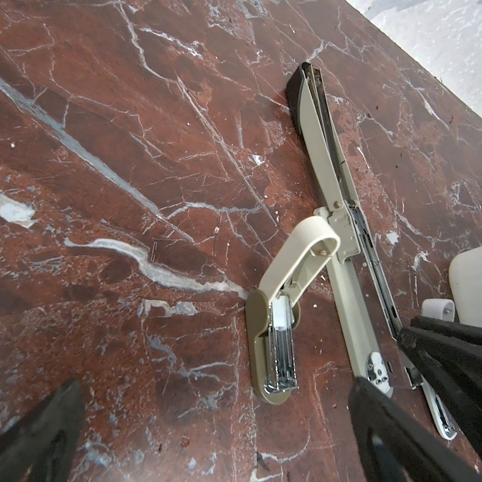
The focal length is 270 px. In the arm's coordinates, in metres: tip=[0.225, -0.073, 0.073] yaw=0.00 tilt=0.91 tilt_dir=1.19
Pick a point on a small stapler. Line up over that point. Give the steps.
Small stapler: at (279, 333)
Spot straight below the gripper: (159, 378)
Error right in the picture ≈ 0.070 m
Error up in the picture ≈ 0.023 m
Picture right, in the arm's axes = (cos(yaw), sin(yaw)) = (cos(0.00), sin(0.00)) = (1.000, 0.000)
Picture up, in the arm's axes = (-sin(yaw), cos(yaw)) = (0.000, 1.000)
Move = error right × picture right + error up × picture up = 0.070 × (1.000, 0.000) + 0.023 × (0.000, 1.000) = (0.070, 0.023) m
Target = tip + move = (0.225, -0.073) + (0.070, 0.023) = (0.295, -0.050) m
Distance to move = √(0.070² + 0.023²) = 0.074 m
Lined up before the move (within 0.02 m)? 0.074 ≥ 0.02, so no
